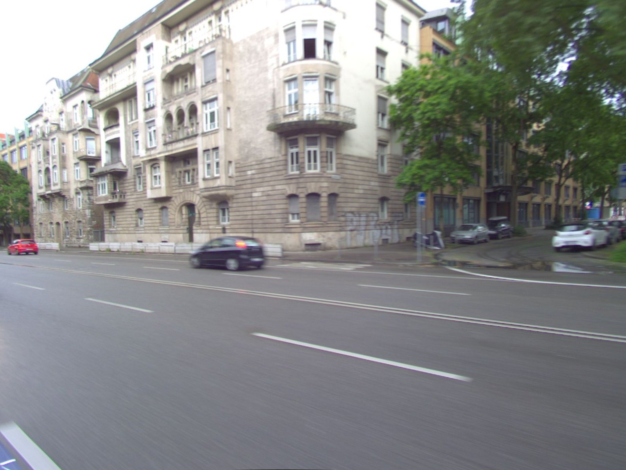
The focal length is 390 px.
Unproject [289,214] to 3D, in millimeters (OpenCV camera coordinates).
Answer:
(-1523, -1252, 25131)

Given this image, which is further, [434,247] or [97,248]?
[97,248]

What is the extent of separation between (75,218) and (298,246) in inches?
1352

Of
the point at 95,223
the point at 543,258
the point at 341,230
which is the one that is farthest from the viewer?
the point at 95,223

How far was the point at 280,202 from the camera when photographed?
2510 centimetres

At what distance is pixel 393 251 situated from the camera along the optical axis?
24.9 metres

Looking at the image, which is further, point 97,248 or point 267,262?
point 97,248

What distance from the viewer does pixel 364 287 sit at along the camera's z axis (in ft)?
35.7

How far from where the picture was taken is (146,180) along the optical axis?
110 feet

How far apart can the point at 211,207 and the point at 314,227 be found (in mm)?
9509

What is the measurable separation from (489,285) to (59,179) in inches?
1965

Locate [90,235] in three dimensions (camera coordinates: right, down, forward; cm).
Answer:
(-2551, 5, 4303)

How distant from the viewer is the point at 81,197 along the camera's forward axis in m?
43.8

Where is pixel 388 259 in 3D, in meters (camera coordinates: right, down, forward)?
(3.64, 1.16, 19.32)

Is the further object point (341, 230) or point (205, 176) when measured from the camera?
point (205, 176)

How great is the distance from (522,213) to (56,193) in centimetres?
5922

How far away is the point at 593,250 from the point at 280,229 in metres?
16.7

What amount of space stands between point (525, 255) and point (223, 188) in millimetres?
18627

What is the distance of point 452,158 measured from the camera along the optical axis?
27.5 meters

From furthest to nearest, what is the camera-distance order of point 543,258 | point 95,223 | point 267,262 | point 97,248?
point 95,223, point 97,248, point 543,258, point 267,262

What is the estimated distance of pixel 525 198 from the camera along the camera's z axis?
5333cm

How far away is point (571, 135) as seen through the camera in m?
45.0

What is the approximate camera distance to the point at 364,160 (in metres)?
27.0
